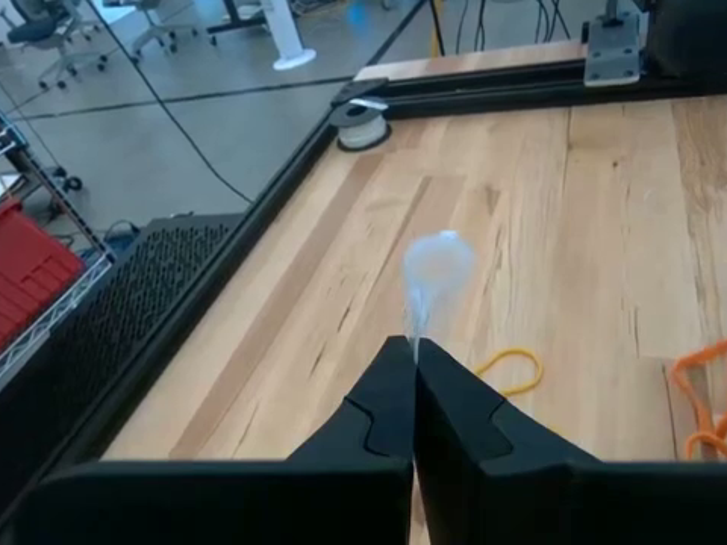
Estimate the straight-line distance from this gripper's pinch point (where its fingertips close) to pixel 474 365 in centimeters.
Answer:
21.2

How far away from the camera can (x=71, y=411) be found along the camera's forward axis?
587 millimetres

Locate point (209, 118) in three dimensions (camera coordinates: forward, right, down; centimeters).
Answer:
(301.0, -93.8, -93.9)

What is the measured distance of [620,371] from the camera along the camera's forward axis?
0.280 m

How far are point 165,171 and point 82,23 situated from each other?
3309 mm

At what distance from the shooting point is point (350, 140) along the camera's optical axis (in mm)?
561

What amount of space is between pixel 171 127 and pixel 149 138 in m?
0.152

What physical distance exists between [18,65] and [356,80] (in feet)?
18.054

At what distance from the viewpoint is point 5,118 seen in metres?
0.946

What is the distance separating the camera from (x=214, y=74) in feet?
12.028

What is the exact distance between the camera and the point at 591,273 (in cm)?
34.0

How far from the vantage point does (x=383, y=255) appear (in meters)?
0.414

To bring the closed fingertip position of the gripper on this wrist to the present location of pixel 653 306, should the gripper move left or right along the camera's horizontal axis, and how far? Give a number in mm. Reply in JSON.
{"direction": "right", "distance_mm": 172}

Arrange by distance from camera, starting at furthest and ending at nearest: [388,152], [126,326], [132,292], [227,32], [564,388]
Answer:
[227,32]
[132,292]
[126,326]
[388,152]
[564,388]

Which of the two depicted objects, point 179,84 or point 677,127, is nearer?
point 677,127

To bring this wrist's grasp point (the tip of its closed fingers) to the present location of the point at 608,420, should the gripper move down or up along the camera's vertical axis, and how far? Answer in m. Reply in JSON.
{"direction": "down", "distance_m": 0.059}

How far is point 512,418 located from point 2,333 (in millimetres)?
1241

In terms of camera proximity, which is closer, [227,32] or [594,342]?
[594,342]

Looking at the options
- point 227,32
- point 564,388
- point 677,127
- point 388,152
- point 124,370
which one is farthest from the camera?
point 227,32

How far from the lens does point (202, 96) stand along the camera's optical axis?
338.2 cm

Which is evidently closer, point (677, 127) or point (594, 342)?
point (594, 342)

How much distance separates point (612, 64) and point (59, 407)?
74.0 cm

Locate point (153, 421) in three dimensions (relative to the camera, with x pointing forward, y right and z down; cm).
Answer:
(34.6, -14.8, 10.5)

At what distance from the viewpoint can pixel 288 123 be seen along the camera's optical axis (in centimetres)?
263.6

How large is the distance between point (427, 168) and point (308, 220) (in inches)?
5.15

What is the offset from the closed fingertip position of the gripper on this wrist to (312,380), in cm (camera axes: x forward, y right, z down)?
(22.6, -4.6, 5.4)

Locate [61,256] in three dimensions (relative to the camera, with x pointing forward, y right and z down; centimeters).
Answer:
(113.9, -70.1, -3.7)
